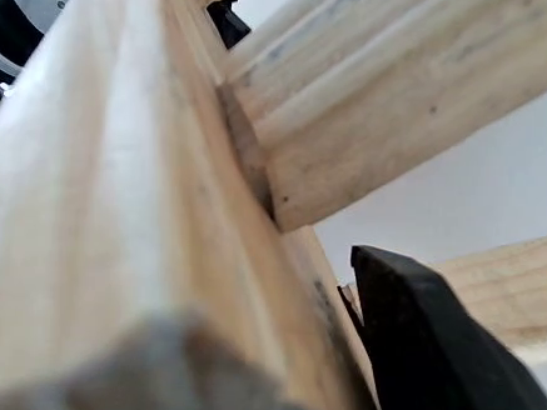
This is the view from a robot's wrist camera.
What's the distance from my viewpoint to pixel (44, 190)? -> 5.6 cm
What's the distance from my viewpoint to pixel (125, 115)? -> 6.5 cm
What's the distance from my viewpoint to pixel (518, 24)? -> 6.9 cm
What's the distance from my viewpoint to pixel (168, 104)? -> 6.8 cm
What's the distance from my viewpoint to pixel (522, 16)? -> 6.8 cm
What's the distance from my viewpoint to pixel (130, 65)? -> 7.6 cm
